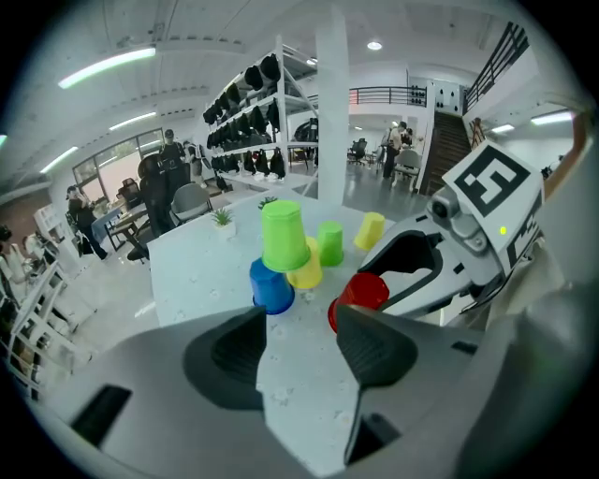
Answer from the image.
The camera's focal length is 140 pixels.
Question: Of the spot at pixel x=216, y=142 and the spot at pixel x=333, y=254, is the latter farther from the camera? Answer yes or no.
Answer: No.

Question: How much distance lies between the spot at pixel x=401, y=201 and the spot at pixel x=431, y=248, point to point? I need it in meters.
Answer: Approximately 2.599 m.

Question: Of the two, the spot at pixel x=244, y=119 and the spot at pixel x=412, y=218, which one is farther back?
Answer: The spot at pixel x=244, y=119.

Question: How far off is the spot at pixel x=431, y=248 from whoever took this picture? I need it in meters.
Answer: Approximately 0.118 m.

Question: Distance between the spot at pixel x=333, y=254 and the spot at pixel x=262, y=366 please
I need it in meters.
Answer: Approximately 0.227 m.

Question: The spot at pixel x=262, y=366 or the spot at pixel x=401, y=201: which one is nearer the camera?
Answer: The spot at pixel x=262, y=366.

